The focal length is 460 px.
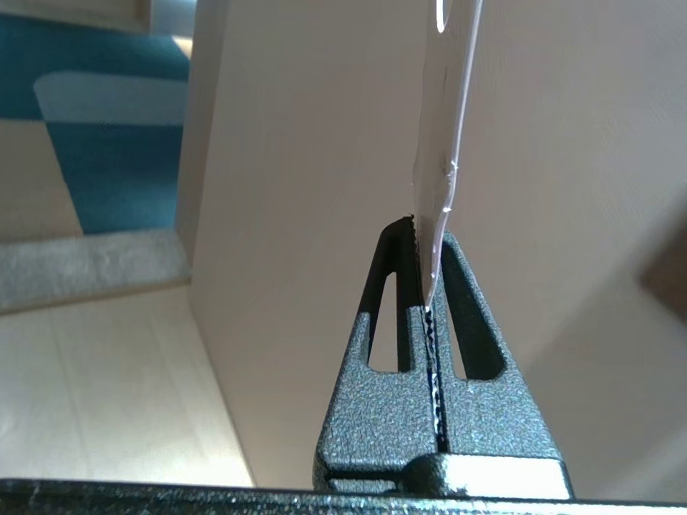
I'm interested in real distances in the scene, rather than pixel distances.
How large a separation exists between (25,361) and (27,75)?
142.6 centimetres

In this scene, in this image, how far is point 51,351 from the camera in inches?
42.43

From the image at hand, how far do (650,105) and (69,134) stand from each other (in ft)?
6.22

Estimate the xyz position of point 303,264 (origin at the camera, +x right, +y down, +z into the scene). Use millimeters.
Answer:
(-54, 9, 652)

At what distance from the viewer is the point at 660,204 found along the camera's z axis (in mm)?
268

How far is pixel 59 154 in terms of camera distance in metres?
1.62

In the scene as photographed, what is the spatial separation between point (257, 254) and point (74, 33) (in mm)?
2221

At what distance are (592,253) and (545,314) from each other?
2.36 inches

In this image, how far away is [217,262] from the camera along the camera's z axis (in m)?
1.03

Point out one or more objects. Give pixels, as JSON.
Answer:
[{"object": "sign", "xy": [442, 136]}]

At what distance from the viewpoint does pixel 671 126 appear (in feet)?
0.85

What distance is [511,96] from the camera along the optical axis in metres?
0.35

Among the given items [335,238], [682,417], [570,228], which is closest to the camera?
[682,417]

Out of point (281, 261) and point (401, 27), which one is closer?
point (401, 27)

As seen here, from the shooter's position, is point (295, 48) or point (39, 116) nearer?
point (295, 48)

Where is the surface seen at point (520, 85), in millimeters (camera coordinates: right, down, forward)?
(132, -128, 337)

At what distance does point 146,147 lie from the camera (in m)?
1.79

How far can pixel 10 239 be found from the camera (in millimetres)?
1287
